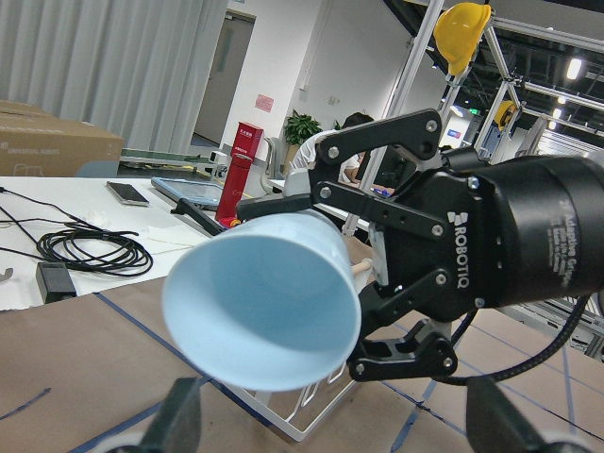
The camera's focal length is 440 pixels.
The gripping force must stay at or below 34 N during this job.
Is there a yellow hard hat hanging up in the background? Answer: Yes, at the upper right.
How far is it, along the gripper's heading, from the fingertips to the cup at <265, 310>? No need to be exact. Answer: about 6 cm
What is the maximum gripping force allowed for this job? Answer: The maximum gripping force allowed is 34 N.
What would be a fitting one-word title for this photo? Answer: Robotics
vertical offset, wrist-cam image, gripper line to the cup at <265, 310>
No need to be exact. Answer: up 1 cm
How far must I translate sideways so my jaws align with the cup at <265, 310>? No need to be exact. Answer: left 3 cm
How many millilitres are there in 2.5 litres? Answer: There are 2,500 millilitres in 2.5 litres.
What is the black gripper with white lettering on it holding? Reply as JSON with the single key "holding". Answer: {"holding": "light blue cup"}
